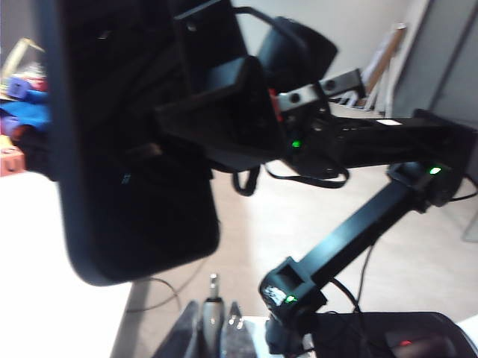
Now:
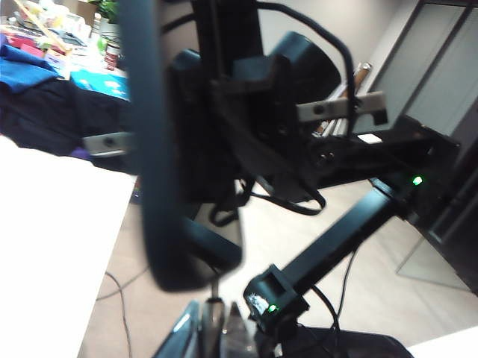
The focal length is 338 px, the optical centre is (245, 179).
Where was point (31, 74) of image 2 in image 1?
hidden
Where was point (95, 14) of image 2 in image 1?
hidden
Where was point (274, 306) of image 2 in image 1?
[292, 297]
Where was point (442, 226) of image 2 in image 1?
out of view
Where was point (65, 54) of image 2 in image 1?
hidden
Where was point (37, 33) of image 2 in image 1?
hidden
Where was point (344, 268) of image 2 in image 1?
[402, 242]
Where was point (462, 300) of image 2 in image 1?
out of view
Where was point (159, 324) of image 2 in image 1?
hidden
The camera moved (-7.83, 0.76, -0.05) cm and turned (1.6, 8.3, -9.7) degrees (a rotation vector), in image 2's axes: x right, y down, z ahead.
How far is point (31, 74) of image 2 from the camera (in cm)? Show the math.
Match in image 1: hidden, so can't triangulate
Estimated depth ≈ 82.7 cm
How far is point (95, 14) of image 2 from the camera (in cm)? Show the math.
Match in image 1: hidden, so can't triangulate
Estimated depth ≈ 167.6 cm
